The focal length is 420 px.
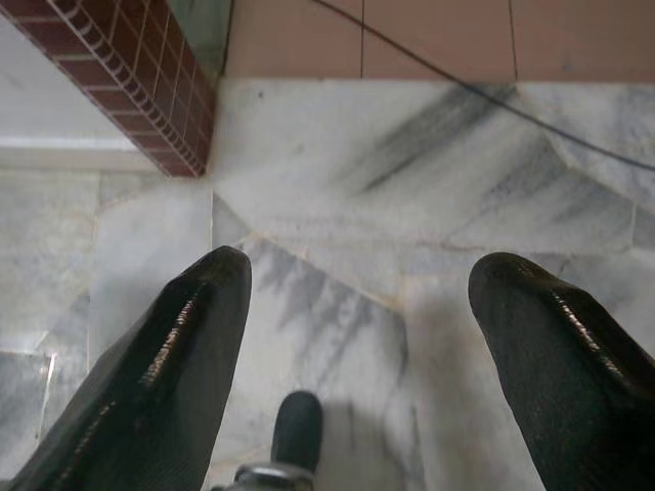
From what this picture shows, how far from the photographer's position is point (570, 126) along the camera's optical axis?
29.52 inches

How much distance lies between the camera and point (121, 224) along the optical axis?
0.726m

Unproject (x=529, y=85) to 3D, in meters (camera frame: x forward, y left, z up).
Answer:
(0.776, -0.375, 0.291)

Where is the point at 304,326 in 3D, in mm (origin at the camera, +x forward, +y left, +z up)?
(670, 40, -138)

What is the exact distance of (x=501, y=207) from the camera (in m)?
0.709

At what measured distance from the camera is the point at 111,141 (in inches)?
26.15

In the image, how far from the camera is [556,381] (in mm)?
68

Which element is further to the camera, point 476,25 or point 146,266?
point 476,25

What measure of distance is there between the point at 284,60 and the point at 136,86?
1.238ft

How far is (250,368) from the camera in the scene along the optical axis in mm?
655

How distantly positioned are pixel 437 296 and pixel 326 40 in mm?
538

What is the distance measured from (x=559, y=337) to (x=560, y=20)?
3.181 ft

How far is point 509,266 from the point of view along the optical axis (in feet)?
0.292

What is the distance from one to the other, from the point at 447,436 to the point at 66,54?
2.262 feet

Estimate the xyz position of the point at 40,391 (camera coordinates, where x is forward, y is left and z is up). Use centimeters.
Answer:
(65.9, 46.0, -23.9)

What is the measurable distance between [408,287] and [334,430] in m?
0.248

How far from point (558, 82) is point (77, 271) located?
93.3 centimetres

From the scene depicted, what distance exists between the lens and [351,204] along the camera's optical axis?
72.2 centimetres

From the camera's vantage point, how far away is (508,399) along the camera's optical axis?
8.6 centimetres

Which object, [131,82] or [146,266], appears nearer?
[131,82]

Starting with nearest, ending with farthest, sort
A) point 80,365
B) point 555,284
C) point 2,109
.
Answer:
point 555,284
point 2,109
point 80,365

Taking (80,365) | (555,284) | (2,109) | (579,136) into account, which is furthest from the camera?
(579,136)

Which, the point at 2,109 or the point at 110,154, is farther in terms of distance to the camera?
the point at 110,154
